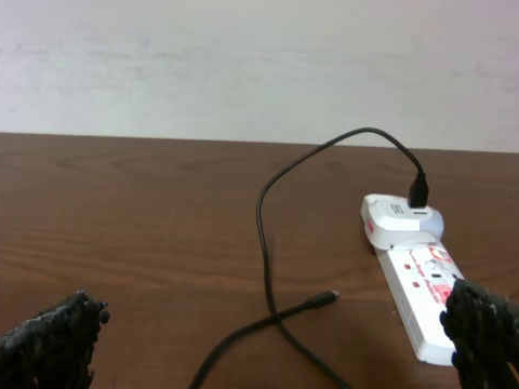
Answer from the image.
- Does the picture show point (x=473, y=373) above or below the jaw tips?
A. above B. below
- B
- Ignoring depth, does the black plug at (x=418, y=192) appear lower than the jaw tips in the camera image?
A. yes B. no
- B
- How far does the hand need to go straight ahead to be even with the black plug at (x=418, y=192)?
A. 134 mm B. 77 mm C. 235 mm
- C
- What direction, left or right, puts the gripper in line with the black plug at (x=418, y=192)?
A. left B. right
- B
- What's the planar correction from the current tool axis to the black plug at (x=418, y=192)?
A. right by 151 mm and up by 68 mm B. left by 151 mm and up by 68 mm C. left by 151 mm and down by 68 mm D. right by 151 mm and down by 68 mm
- D
